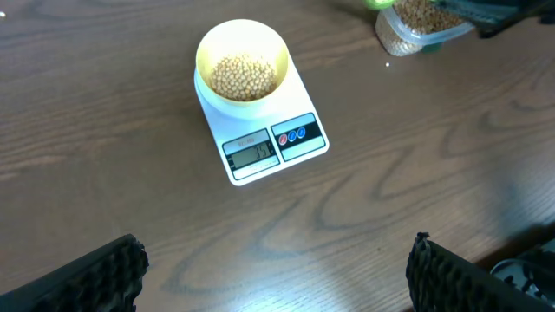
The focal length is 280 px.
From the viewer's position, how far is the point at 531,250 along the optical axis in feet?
1.28

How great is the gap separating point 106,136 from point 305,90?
0.961 ft

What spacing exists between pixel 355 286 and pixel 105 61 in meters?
0.49

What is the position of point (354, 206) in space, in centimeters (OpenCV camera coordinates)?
(10.7, 7.3, 40.6)

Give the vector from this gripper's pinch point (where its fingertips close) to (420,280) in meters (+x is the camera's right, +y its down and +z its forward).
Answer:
(0.046, 0.006, -0.006)

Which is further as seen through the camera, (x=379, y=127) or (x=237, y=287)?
(x=379, y=127)

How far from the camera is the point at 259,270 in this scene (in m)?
0.37

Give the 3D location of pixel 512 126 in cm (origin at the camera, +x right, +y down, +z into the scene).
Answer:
(39.2, -5.1, 46.9)

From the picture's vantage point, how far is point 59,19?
434mm

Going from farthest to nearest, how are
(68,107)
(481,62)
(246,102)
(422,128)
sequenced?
(481,62) → (422,128) → (68,107) → (246,102)

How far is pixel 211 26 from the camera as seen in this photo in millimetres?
458

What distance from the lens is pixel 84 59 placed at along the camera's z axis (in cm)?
42.1

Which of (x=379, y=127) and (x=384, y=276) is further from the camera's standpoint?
(x=379, y=127)

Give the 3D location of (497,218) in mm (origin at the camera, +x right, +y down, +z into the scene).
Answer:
(330, 95, 424)

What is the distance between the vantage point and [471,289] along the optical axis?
6.7 centimetres

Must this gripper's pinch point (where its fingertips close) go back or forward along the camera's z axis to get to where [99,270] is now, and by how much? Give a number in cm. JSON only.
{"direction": "back", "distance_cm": 2.3}

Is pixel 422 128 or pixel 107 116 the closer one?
pixel 107 116

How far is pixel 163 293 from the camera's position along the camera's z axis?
0.35 meters

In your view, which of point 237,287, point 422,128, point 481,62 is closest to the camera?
point 237,287

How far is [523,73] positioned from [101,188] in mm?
715

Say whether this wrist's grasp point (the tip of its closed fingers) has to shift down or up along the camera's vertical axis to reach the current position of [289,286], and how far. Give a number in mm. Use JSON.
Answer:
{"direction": "down", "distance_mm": 138}

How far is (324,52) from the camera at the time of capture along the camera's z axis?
1.535 feet

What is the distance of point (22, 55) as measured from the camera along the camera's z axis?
41.2 centimetres

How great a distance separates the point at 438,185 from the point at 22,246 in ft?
1.88

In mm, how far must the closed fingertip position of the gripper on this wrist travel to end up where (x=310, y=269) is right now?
310

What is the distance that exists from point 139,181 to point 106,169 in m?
0.05

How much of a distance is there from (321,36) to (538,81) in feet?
1.31
